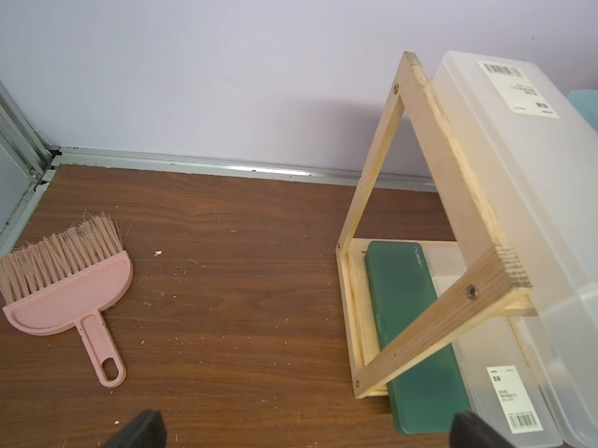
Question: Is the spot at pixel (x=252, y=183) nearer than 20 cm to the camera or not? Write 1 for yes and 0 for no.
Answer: 0

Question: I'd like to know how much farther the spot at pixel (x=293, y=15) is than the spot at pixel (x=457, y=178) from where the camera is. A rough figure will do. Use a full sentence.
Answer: Along the optical axis, the spot at pixel (x=293, y=15) is offset behind the spot at pixel (x=457, y=178) by 20 cm.

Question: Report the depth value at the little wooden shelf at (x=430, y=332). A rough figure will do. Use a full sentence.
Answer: The little wooden shelf at (x=430, y=332) sits 16 cm from the camera.

